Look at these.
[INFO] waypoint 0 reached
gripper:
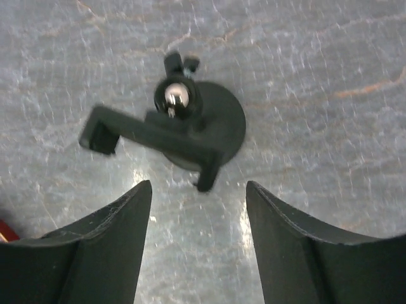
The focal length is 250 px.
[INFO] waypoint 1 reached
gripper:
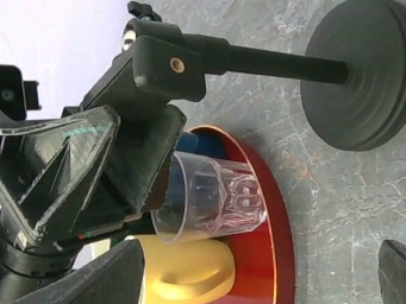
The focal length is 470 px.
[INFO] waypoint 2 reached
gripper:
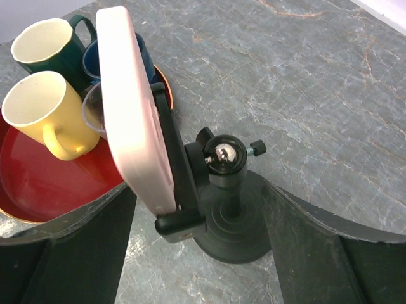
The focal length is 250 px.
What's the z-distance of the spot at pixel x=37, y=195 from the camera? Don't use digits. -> thirty-five centimetres
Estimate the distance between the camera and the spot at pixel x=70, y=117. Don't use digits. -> thirty centimetres
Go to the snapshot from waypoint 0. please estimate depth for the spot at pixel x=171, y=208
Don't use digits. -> thirty-two centimetres
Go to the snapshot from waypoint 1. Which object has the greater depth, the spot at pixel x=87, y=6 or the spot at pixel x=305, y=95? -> the spot at pixel x=87, y=6
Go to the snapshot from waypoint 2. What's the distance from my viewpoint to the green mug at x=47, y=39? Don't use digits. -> thirty-four centimetres
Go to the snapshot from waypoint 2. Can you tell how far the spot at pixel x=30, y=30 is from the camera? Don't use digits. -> thirty-three centimetres
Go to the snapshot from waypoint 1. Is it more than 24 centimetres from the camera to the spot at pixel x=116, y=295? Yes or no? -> no
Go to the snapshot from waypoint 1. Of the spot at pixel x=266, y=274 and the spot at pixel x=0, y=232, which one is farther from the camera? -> the spot at pixel x=266, y=274
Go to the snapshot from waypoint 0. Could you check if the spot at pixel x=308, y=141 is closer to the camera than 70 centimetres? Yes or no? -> yes
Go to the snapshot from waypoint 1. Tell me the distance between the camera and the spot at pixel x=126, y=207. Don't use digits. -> thirty-one centimetres
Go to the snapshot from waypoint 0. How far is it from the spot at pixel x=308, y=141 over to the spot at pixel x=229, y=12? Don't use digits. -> nineteen centimetres
